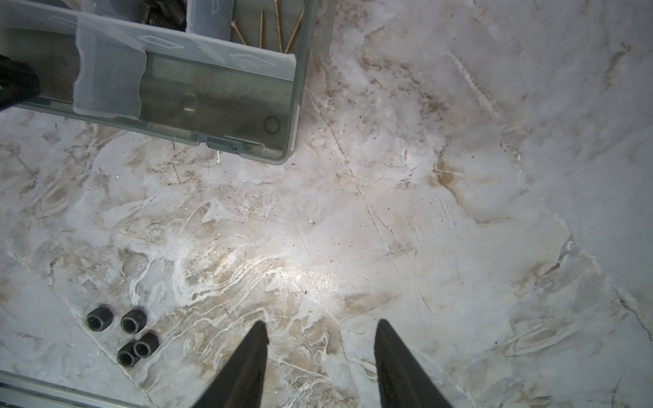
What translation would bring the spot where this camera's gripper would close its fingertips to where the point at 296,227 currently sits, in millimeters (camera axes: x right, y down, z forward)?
(-24, -28, 134)

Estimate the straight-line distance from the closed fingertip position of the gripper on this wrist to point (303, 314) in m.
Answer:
0.164

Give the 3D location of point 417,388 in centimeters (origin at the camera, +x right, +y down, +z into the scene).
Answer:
(2.6, 4.7, 6.1)

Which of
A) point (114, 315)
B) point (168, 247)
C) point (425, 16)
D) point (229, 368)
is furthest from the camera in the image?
point (114, 315)

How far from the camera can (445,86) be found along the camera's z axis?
19.6 cm

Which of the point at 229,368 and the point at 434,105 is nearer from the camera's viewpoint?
the point at 229,368

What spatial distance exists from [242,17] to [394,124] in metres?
0.157

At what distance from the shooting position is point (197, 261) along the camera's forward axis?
24.3cm

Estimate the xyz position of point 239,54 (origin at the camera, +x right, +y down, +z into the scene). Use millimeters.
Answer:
(-57, -98, 161)

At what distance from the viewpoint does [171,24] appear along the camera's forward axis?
191 millimetres

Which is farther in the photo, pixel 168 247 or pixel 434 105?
pixel 168 247

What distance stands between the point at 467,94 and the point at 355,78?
0.097 meters

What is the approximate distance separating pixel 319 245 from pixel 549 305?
0.231 meters

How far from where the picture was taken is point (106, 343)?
0.271 meters

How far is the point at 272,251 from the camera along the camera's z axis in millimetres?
235

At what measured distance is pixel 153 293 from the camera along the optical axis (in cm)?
25.4

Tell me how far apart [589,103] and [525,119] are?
0.049m

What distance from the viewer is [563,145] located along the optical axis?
0.198 m

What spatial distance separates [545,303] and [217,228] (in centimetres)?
33.3

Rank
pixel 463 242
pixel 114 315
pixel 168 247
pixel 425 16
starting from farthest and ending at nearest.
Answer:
pixel 114 315, pixel 168 247, pixel 463 242, pixel 425 16

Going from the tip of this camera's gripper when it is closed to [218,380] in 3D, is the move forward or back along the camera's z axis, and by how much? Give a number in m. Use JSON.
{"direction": "back", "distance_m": 0.029}

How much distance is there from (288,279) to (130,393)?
9.92 inches

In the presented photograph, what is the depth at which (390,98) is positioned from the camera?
0.660 ft

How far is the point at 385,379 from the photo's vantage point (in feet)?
0.262

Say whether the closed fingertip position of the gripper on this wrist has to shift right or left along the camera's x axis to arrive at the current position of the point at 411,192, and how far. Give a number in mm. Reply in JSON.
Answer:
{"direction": "right", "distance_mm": 85}

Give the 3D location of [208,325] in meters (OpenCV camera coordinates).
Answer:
(-0.126, 0.128, 0.256)

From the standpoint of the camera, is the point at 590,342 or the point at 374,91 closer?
the point at 374,91
